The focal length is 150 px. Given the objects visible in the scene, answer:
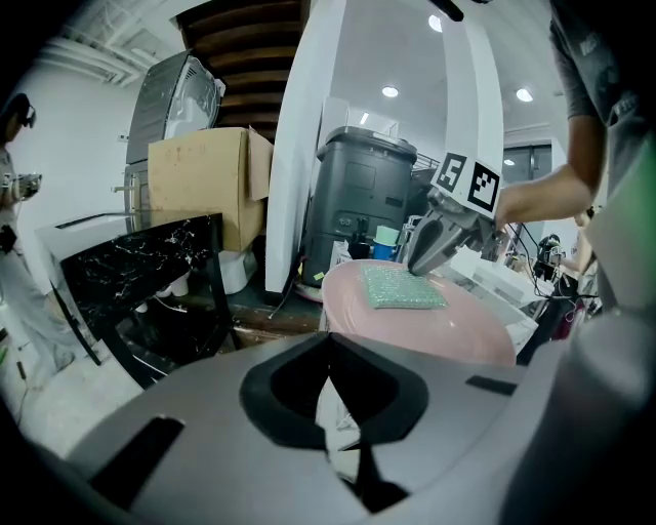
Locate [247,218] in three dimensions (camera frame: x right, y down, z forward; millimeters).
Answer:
(-337, -172, 602)

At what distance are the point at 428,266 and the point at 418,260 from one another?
18 millimetres

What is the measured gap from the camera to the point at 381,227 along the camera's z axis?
0.474m

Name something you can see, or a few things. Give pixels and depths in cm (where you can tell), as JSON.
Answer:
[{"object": "black marble table", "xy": [145, 272]}, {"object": "cardboard box", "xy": [210, 186], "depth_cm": 46.3}, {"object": "grey bin", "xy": [364, 186], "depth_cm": 75.9}, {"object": "plate", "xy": [451, 323], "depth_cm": 17.3}]

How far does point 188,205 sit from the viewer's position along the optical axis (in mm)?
478

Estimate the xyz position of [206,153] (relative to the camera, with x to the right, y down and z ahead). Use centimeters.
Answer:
(-43.4, -38.3, 40.7)

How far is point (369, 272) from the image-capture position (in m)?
0.236

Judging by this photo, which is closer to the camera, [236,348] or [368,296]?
[368,296]

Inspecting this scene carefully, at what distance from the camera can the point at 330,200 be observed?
2.597 ft

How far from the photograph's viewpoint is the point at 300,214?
1259 millimetres

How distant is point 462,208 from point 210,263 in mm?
724

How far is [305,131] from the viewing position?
77.6 cm

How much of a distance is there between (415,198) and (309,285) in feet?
3.311

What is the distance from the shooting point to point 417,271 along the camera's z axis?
228 mm

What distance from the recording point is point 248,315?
793 mm

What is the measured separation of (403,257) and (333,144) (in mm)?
681

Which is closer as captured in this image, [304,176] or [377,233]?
[377,233]

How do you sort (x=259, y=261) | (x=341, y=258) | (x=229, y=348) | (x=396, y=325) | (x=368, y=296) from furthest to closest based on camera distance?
(x=259, y=261) → (x=229, y=348) → (x=341, y=258) → (x=368, y=296) → (x=396, y=325)
